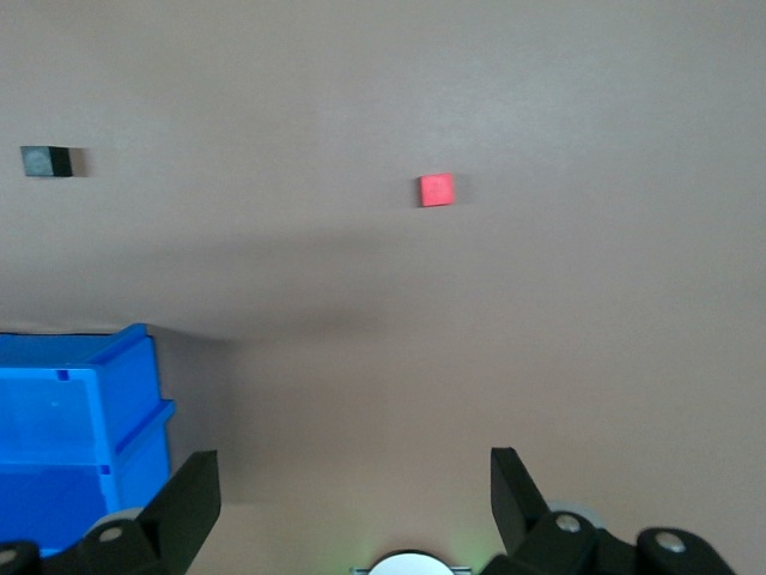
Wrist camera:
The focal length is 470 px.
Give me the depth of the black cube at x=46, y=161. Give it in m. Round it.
roughly 0.55 m
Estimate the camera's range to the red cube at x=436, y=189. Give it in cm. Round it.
roughly 55 cm
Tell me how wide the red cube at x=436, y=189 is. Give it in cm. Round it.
roughly 4 cm
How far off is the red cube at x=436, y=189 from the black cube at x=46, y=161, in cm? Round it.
roughly 47 cm
